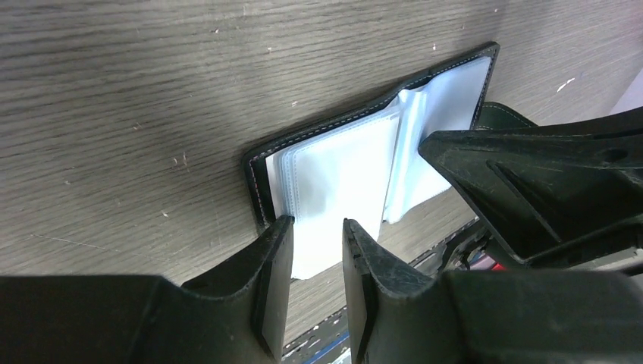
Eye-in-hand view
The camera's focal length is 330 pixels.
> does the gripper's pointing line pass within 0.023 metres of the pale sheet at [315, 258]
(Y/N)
N
